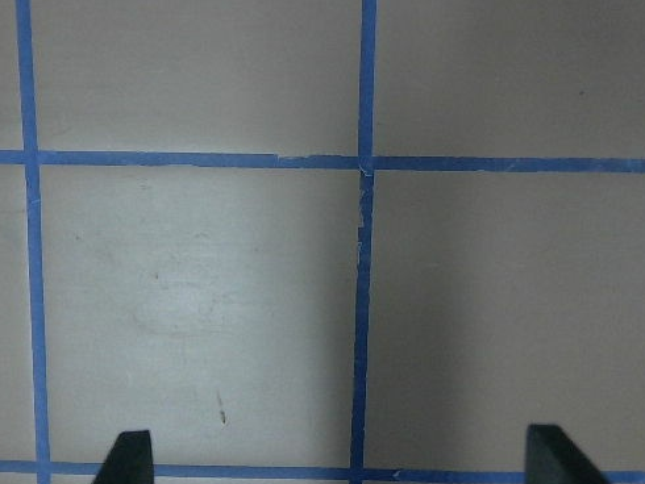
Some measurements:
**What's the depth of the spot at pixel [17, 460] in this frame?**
Approx. 46.5cm.

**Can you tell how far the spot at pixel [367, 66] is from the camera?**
Approx. 42.5cm.

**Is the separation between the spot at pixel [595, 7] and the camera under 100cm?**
Yes.

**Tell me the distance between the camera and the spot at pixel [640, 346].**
Approx. 46.9cm.

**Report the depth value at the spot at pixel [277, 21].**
Approx. 41.6cm.

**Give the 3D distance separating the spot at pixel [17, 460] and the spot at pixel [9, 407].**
Approx. 4.4cm.

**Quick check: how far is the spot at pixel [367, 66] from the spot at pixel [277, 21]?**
Approx. 7.0cm.

